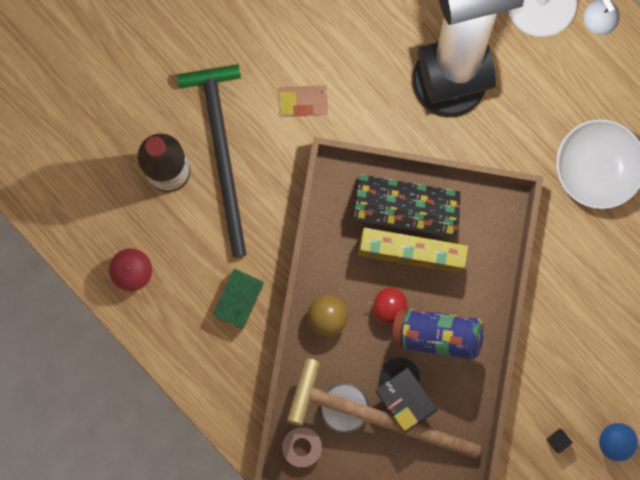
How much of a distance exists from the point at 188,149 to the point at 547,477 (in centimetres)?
84.7

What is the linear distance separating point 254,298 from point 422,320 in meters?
0.30

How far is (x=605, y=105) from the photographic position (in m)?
2.80

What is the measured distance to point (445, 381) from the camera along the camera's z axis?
2.75 metres

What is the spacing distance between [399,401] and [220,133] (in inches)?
21.96

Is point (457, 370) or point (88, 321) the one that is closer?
point (457, 370)

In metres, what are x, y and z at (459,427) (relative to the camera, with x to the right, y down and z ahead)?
(0.242, 0.325, 2.742)

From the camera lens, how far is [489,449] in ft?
8.93

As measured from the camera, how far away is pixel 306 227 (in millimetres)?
2767

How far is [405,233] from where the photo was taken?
2.77 metres

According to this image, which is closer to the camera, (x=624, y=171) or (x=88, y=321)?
(x=624, y=171)

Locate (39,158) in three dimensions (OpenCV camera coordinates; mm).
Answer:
(-491, -143, 2770)

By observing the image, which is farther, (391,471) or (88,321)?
(88,321)

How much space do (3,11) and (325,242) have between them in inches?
27.53

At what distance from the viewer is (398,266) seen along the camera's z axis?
9.069 ft

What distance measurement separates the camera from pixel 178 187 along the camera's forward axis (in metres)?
2.74

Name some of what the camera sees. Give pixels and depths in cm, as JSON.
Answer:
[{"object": "bottle", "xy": [164, 162], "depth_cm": 254.3}, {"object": "box", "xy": [406, 400], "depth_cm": 267.7}]

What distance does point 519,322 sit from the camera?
2688 millimetres
